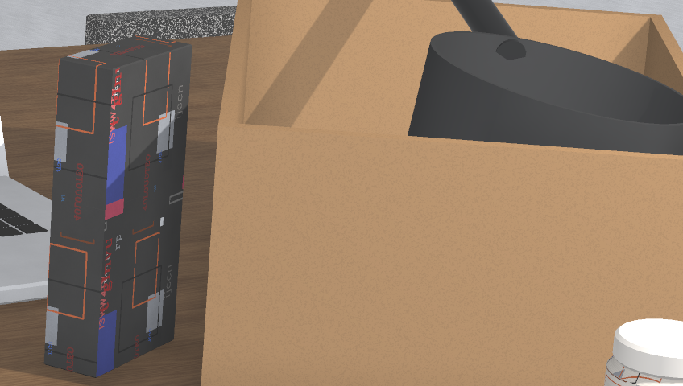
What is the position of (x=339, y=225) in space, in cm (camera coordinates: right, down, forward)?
(-0.1, 1.9, 153.4)

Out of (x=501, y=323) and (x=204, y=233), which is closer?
(x=501, y=323)

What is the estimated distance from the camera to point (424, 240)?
1536mm

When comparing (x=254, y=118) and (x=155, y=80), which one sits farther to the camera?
(x=254, y=118)

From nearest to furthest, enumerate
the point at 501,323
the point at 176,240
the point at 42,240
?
the point at 501,323 → the point at 176,240 → the point at 42,240

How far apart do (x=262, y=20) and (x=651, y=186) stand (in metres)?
0.45

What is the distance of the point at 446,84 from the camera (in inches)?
62.40

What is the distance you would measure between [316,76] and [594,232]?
16.63 inches

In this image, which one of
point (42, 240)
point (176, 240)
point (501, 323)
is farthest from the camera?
point (42, 240)

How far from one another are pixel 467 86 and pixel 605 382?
209mm

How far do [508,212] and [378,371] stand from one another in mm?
121

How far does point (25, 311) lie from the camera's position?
5.594 ft

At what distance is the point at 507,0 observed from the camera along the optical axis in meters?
4.31

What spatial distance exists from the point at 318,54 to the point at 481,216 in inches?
15.83

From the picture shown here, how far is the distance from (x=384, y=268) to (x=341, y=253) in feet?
0.09

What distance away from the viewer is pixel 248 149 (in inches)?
59.89

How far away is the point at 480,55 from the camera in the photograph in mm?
1693

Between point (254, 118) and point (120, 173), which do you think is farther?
point (254, 118)

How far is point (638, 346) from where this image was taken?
1.44m

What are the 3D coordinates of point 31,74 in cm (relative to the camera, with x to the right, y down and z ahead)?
(-26.6, -10.2, 230.6)

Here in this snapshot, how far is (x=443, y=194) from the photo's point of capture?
1529 mm

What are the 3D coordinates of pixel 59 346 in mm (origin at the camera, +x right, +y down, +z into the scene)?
(-169, 92, 1605)

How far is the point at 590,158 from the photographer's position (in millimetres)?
1523
